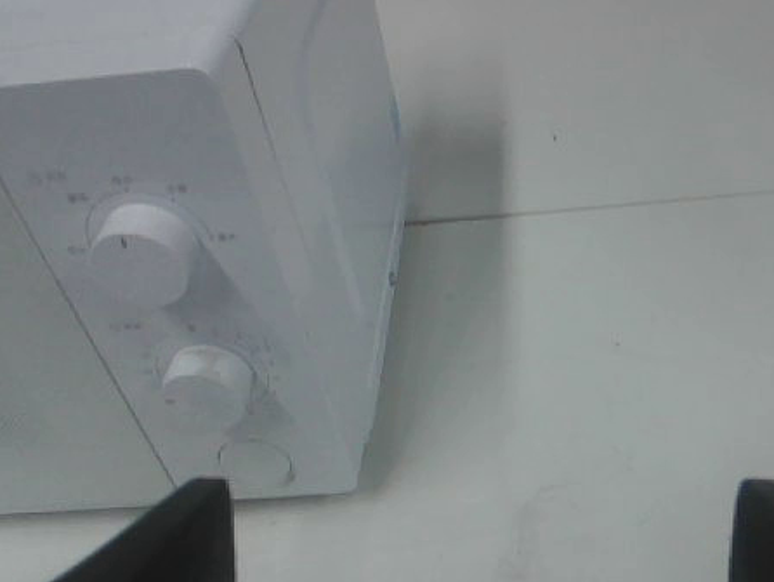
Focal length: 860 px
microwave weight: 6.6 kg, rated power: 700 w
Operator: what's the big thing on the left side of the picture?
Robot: a microwave
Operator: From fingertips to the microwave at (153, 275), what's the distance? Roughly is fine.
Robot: It's 10in.
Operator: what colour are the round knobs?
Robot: white
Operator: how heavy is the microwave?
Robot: 6.6 kg
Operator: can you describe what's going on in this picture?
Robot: a boxy appliance with two round knobs on its front sits on the left side of a pale surface. the surface to the right is mostly empty, with a thin seam running across it and a few small specks. dark gripper fingers poke in at the bottom edge.
